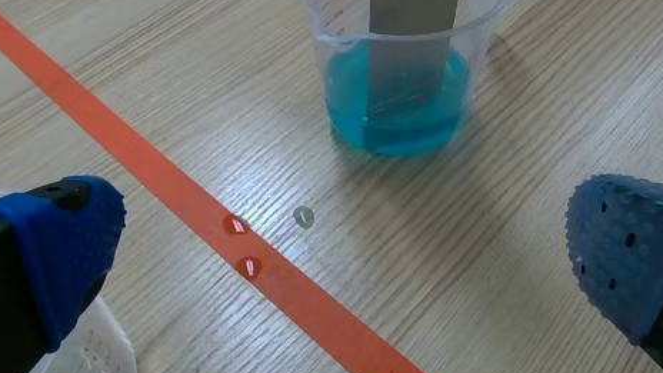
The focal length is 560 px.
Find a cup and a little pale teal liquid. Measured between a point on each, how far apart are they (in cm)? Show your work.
Cup: at (429, 77), depth: about 24.7 cm
Little pale teal liquid: at (419, 122), depth: about 27.0 cm
Offset in the image plane: about 1.7 cm
Depth offset = 27.0 - 24.7 = 2.3 cm
Distance = sqrt(offset in the image plane^2 + depth offset^2) = sqrt(1.7^2 + 2.3^2) = 2.9 cm
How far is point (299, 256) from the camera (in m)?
0.262
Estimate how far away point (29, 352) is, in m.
0.089
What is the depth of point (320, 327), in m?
0.239
